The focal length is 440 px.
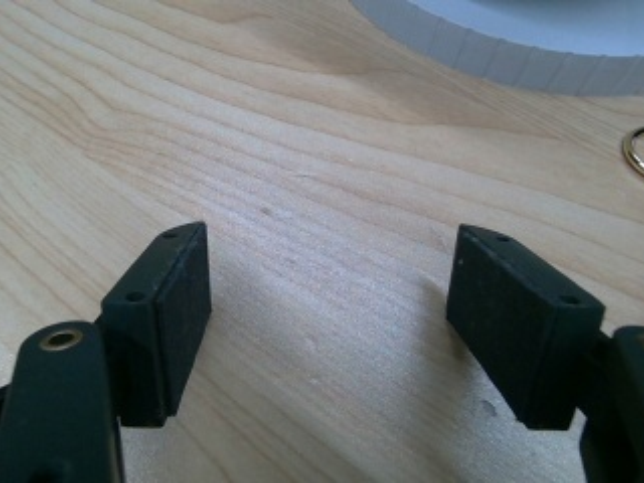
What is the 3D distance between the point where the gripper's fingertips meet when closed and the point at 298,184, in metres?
0.03

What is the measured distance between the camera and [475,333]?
0.281 ft

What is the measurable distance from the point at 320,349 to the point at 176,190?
6.0 centimetres

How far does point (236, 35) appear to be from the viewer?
0.509 ft

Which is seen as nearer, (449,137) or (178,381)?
(178,381)

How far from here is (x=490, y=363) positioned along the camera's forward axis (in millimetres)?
82

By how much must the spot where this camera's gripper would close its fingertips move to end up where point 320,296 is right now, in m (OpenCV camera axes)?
(-0.002, 0.007, -0.005)

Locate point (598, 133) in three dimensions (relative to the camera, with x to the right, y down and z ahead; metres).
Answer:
(0.086, -0.033, 0.140)

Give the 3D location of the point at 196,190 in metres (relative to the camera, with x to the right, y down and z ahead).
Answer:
(-0.036, -0.014, 0.122)

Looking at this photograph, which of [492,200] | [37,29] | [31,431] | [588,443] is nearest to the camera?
[31,431]

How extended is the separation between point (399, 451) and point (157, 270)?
6.2 cm

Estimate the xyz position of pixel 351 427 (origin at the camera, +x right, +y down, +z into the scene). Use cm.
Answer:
(0.6, 4.0, 9.4)

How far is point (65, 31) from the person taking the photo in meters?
0.15

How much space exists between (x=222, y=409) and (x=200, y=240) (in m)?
0.04

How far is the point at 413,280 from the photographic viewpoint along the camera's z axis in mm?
112

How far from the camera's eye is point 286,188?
124 millimetres

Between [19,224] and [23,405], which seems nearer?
[23,405]

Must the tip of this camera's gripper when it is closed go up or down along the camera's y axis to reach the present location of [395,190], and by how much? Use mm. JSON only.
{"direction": "up", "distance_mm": 21}

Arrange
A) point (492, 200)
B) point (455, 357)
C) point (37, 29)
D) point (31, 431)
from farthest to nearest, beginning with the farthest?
1. point (37, 29)
2. point (492, 200)
3. point (455, 357)
4. point (31, 431)

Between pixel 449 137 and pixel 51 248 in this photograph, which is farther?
pixel 449 137

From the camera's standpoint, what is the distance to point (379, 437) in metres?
0.09

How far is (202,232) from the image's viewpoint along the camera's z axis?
8.7 centimetres

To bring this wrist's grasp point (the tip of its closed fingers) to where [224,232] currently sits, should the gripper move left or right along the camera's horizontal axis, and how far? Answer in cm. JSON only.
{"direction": "left", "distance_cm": 2.8}

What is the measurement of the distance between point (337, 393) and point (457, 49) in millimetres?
117

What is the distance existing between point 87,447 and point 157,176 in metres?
0.09

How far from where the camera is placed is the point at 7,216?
114 mm
